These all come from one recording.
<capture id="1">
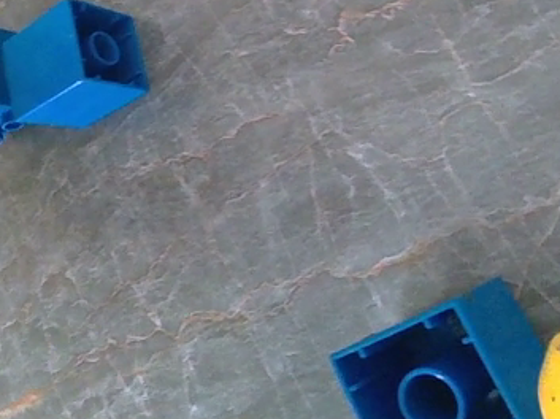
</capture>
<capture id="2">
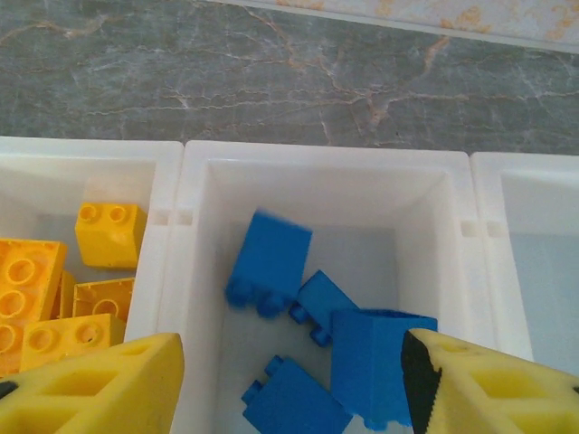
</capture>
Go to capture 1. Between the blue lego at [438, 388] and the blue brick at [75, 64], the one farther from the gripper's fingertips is the blue brick.
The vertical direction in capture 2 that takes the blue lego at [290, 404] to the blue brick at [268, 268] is up.
